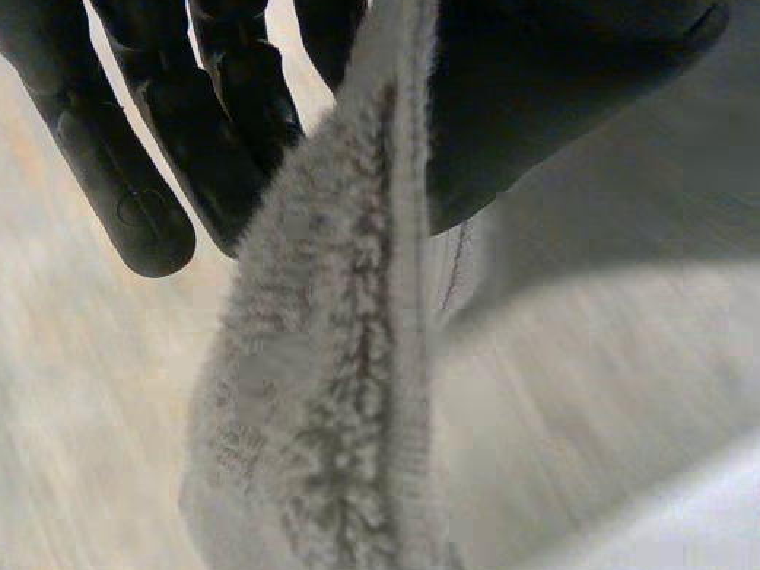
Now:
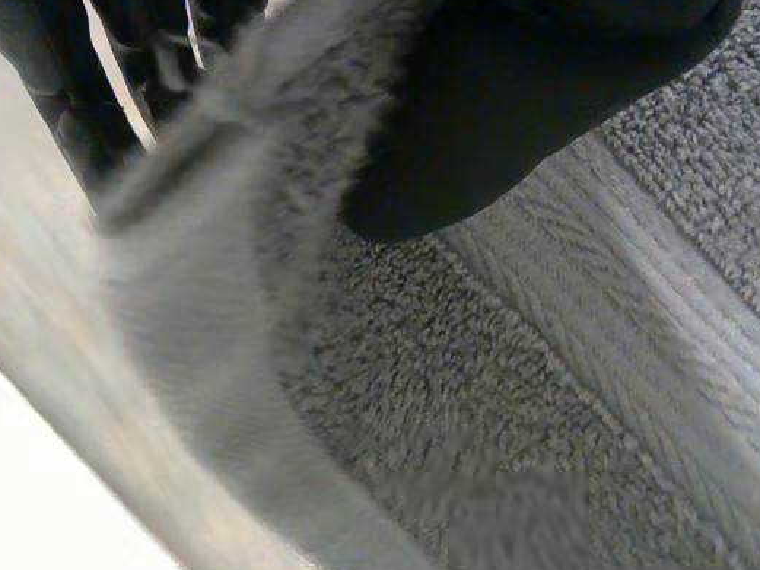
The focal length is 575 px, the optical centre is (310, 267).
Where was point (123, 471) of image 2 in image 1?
out of view
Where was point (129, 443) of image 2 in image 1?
out of view
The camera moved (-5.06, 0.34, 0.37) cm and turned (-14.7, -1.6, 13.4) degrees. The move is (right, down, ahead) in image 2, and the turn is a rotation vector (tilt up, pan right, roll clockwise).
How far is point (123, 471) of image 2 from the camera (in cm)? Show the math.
In image 1: out of view, so can't triangulate
Depth by eye ~ 57.8 cm
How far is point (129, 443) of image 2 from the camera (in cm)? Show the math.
In image 1: out of view, so can't triangulate
Depth by eye ~ 57.5 cm
